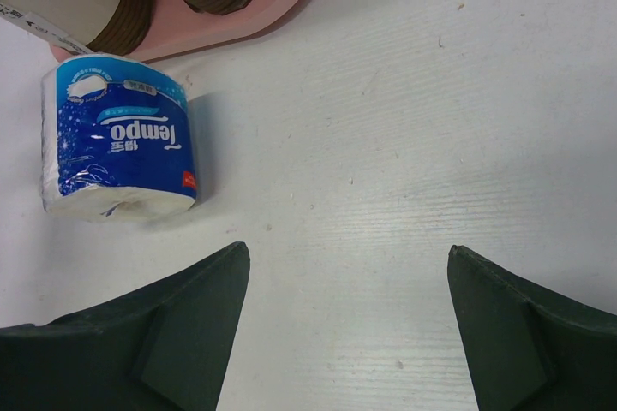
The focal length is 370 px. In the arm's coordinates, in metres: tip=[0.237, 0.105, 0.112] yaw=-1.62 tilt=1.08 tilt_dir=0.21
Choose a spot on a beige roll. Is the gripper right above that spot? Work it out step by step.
Beige roll: at (88, 26)
Where the gripper would land: (422, 253)
Gap right in the image: about -0.276 m
Gap up in the image: about 0.202 m
Image right, in the arm's axes = (cos(yaw), sin(yaw)) = (cos(-1.62), sin(-1.62)) = (-0.049, -0.999)
Image up, in the arm's axes = (-sin(yaw), cos(yaw)) = (0.999, -0.049)
Move = gap right * image right + gap up * image up = -0.276 * (-0.049, -0.999) + 0.202 * (0.999, -0.049) = (0.215, 0.266) m
Goal = tip + move = (0.237, 0.105) + (0.215, 0.266) = (0.452, 0.371) m
Distance to move = sqrt(0.215^2 + 0.266^2) = 0.342 m
Lined up (within 0.02 m)? 0.342 >= 0.02, so no
